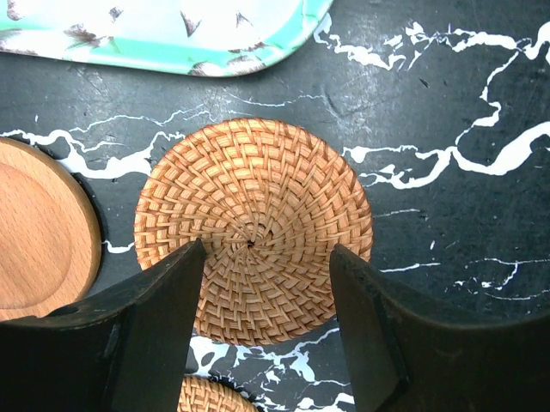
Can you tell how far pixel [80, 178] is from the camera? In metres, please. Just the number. 0.149
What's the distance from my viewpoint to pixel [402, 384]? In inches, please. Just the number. 2.6
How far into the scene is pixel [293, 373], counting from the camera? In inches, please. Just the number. 6.9
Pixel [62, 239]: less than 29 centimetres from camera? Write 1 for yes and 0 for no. 1
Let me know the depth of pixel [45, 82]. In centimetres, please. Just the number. 13.9
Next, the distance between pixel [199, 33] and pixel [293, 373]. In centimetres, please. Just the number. 16.7
